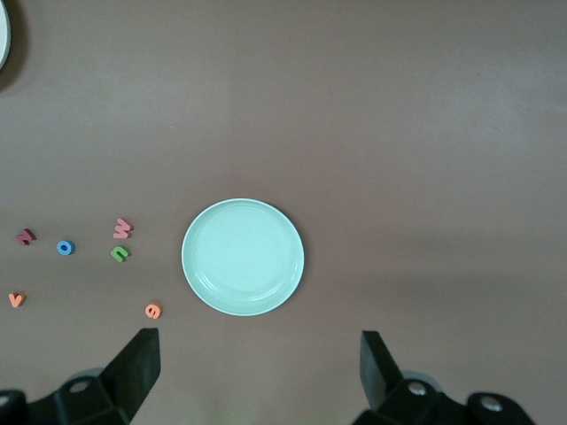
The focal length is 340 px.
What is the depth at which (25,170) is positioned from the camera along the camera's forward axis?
0.569 meters

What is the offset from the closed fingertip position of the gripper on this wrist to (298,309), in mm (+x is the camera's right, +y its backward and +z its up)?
(32, -431, -106)

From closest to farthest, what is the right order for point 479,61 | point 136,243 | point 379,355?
1. point 379,355
2. point 479,61
3. point 136,243

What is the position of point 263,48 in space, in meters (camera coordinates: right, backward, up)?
(-0.034, -0.520, 0.253)

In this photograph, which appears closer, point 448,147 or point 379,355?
point 379,355

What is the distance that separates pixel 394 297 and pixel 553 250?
0.883ft

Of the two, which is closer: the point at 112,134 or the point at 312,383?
the point at 112,134

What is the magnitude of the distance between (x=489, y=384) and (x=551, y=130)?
44.4 cm

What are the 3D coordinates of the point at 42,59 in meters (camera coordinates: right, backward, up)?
(-0.384, -0.535, 0.243)

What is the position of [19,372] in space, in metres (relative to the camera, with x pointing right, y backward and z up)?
(-0.501, -0.639, -0.298)

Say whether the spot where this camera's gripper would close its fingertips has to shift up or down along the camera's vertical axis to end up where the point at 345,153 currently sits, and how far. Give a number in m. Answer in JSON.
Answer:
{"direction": "up", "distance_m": 0.155}

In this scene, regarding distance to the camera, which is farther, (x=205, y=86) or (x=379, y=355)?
(x=205, y=86)

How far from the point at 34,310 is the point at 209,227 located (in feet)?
1.202

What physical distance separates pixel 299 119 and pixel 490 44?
1.001 ft

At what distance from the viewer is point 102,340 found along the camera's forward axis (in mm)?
620

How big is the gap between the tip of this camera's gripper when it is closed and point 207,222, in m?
0.418

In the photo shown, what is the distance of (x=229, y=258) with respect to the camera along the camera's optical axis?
577mm

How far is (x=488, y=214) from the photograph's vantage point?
0.553 metres

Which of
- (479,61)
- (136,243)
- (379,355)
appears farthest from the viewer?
(136,243)

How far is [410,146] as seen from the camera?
53.8 cm

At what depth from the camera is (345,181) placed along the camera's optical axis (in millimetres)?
552

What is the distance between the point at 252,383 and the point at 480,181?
52.6cm

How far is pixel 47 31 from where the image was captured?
52.7 centimetres

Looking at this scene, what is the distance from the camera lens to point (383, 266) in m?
0.575

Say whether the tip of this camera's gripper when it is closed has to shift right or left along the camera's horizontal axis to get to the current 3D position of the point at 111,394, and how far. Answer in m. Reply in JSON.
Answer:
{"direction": "left", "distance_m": 0.047}

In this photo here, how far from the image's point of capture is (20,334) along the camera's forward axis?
2.049 ft

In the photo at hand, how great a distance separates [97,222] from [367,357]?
1.869 feet
